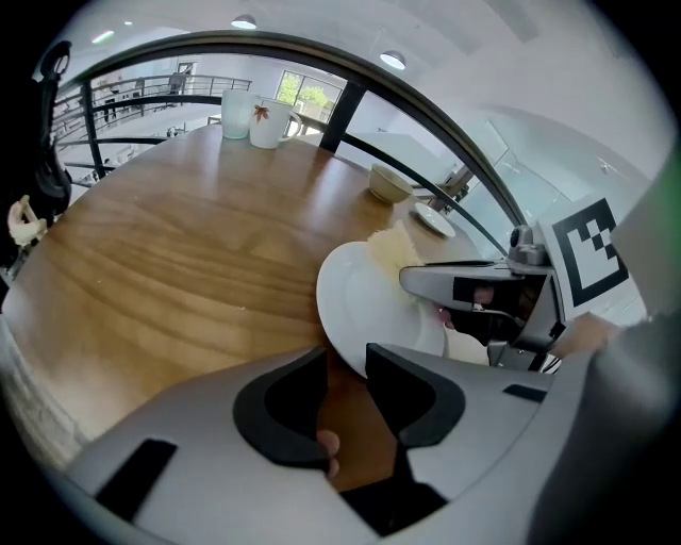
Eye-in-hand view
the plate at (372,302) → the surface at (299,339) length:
7.5cm.
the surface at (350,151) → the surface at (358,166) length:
16.2cm.
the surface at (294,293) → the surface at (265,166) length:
22.5cm.
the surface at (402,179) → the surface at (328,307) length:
37.5cm.
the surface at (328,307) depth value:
12.2cm.
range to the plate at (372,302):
15.0cm.
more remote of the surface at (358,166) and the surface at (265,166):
The surface at (358,166).
